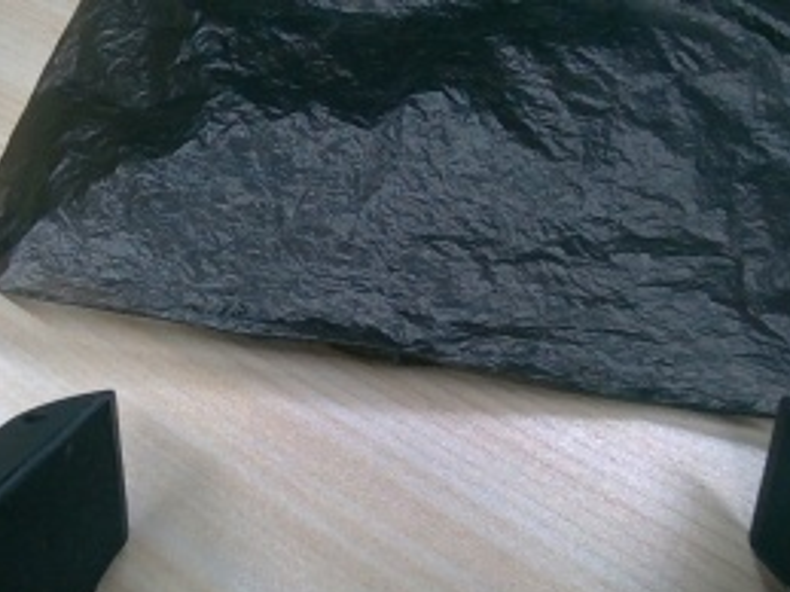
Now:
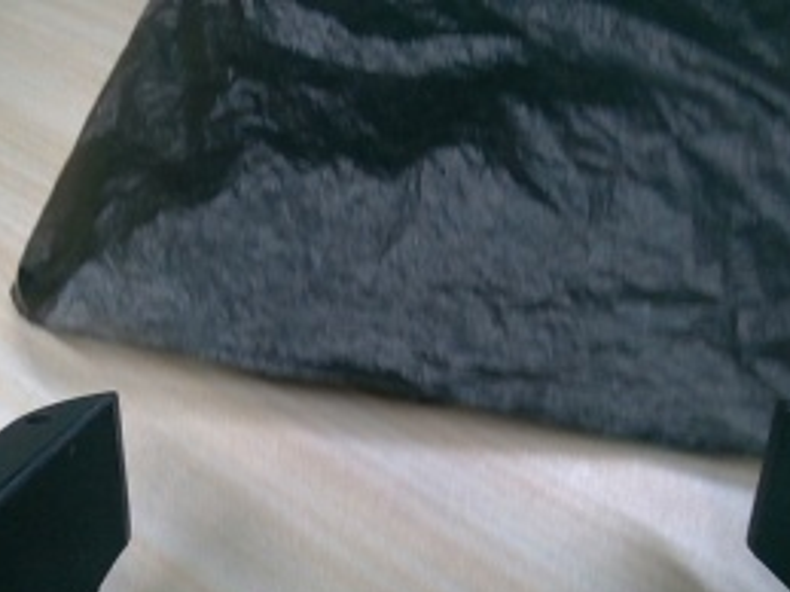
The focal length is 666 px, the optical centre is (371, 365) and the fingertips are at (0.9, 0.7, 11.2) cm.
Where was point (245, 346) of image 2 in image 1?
[212, 305]
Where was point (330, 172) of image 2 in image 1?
[304, 118]
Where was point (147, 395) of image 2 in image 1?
[110, 360]
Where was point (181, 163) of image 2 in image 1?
[143, 112]
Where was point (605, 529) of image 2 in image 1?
[602, 494]
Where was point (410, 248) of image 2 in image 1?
[390, 198]
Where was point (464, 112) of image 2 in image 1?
[448, 52]
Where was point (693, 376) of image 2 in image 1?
[696, 330]
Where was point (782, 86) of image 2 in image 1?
out of view
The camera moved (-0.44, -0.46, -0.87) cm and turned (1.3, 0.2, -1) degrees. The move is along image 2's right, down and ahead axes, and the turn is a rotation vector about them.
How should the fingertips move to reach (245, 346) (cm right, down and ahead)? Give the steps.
Same point in image 1: (212, 305)
Lens distortion: small
With the camera's turn undone = (212, 305) rotated by (-1.3, -0.2, 1) degrees = (211, 317)
Shift in x = 211 − 245 = -34 px
Pixels from centre = 211 − 371 = -160 px
Depth = (focal length × move right − pixels from centre × move ahead) ÷ shift = (666 × (-0.44) − (-160) × (-0.87)) ÷ (-34) = (-293.04 − 139.2) ÷ (-34) = -432.24 ÷ (-34) = 12.7 cm
Right of the camera = (x − centre x) × depth ÷ focal length = (245 − 371) × 12.7 ÷ 666 = -2.4 cm
Down from the camera = (y − centre y) × depth ÷ focal length = (346 − 365) × 12.7 ÷ 666 = -0.4 cm
Offset = (right, down, depth) − fingertips = (-2.4, -0.4, 12.7) − (0.9, 0.7, 11.2) = (-3.3, -1.1, 1.5) cm
Between the fingers? no
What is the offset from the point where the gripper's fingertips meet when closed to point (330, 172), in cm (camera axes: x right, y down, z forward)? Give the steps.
Same point in image 1: (304, 118)
Lens distortion: small
With the camera's turn undone = (304, 118) rotated by (-1.3, -0.2, 1) degrees = (306, 134)
Shift in y = 134 − 172 = -38 px
Pixels from centre = 134 − 365 = -231 px
Depth = (focal length × move down − pixels from centre × move ahead) ÷ shift = (666 × (-0.46) − (-231) × (-0.87)) ÷ (-38) = (-306.36 − 200.97) ÷ (-38) = -507.33 ÷ (-38) = 13.4 cm
Right of the camera = (x − centre x) × depth ÷ focal length = (330 − 371) × 13.4 ÷ 666 = -0.8 cm
Down from the camera = (y − centre y) × depth ÷ focal length = (172 − 365) × 13.4 ÷ 666 = -3.9 cm
Offset = (right, down, depth) − fingertips = (-0.8, -3.9, 13.4) − (0.9, 0.7, 11.2) = (-1.7, -4.6, 2.2) cm
Between the fingers? no
